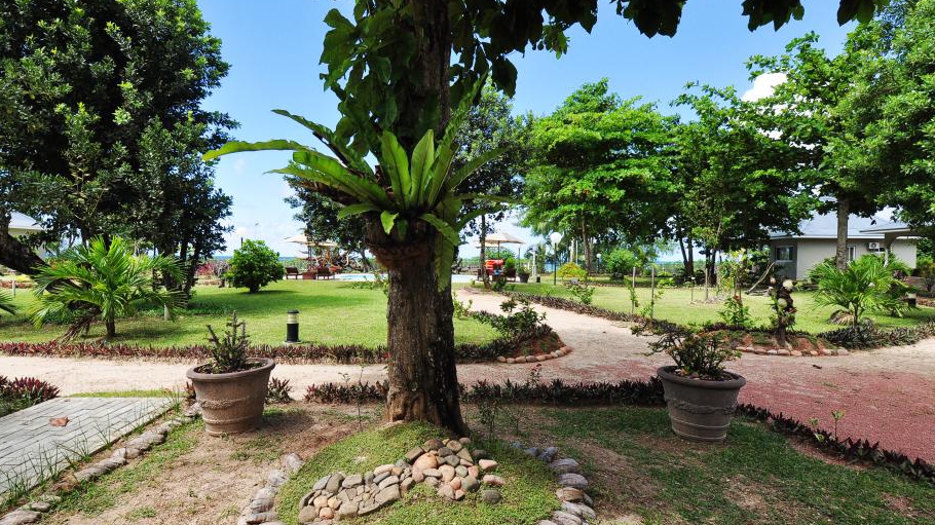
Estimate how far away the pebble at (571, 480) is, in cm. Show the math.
Edge pixels: (558, 477), (588, 483)
Actual span ≈ 18.4 cm
Span in the image = √((588 − 558)² + (483 − 477)²) = 31 px
Focal length ≈ 440 px
Depth = focal length × actual span / span in the image = 440 × 18.4 / 31 = 261.2 cm
